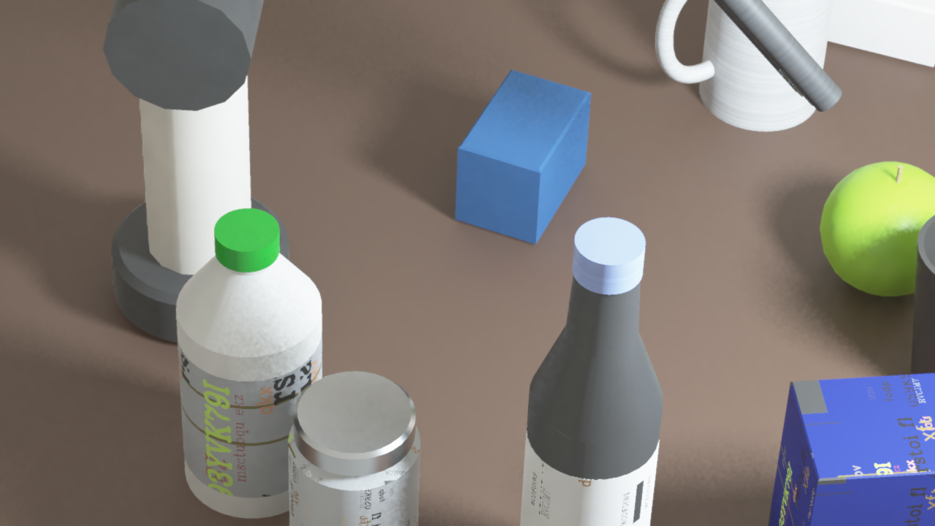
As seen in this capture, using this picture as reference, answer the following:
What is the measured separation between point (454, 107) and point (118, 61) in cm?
31.3

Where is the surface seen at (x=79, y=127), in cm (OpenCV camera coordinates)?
(-22.0, -7.7, 157.4)

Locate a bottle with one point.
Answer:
(245, 366)

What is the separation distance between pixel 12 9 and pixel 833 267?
1.705 feet

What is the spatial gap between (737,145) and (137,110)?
343 millimetres

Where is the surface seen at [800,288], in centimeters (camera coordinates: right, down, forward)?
(18.0, 1.4, 149.5)

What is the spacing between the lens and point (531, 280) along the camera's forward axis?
58.76 inches

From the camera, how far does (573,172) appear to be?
154.2 centimetres

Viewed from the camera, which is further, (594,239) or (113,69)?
(113,69)

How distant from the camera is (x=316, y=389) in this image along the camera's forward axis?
1279 mm

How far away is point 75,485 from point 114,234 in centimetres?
18.5

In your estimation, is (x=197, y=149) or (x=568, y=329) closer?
(x=568, y=329)

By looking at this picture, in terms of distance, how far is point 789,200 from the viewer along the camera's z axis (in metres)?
1.547

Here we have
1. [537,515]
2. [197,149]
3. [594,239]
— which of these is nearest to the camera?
[594,239]

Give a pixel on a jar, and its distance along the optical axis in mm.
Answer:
(353, 454), 1250 mm

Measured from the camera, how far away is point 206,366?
1.297 m

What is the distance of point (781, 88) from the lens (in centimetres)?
157.0

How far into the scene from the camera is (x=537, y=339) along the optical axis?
1.460 m

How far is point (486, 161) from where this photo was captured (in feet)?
4.880
